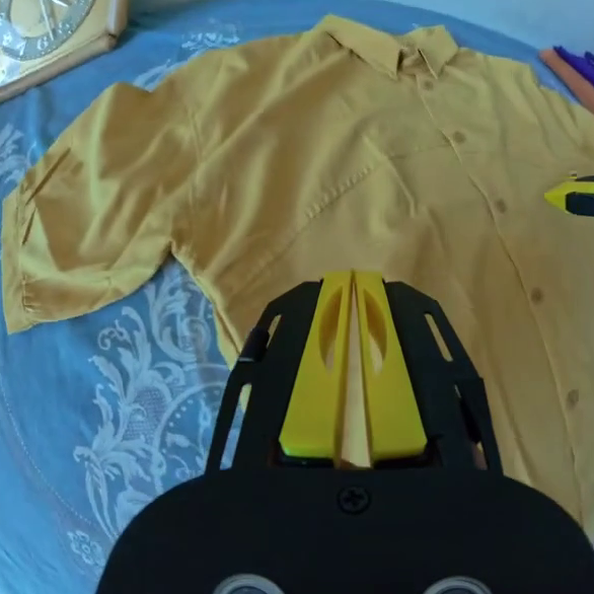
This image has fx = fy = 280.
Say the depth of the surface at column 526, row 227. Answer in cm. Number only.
28.8

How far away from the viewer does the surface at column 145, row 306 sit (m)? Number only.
0.257

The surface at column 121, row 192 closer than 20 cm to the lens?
no

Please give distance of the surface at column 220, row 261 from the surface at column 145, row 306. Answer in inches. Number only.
3.4

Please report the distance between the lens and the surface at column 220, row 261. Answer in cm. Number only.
25.7

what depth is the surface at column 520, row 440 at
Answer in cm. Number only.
20.5

